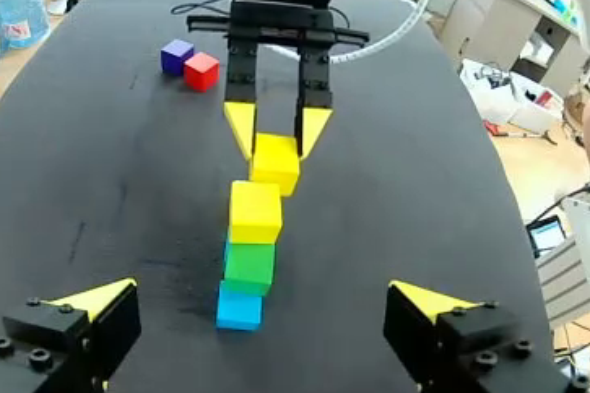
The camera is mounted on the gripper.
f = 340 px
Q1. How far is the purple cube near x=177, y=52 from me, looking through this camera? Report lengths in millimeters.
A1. 390 mm.

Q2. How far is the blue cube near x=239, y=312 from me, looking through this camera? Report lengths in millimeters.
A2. 221 mm.

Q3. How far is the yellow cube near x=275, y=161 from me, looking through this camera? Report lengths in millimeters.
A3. 225 mm.

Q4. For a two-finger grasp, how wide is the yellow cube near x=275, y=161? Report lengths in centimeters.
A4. 3.1 cm.

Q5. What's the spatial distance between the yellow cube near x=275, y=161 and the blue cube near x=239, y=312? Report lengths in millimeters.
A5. 107 mm.

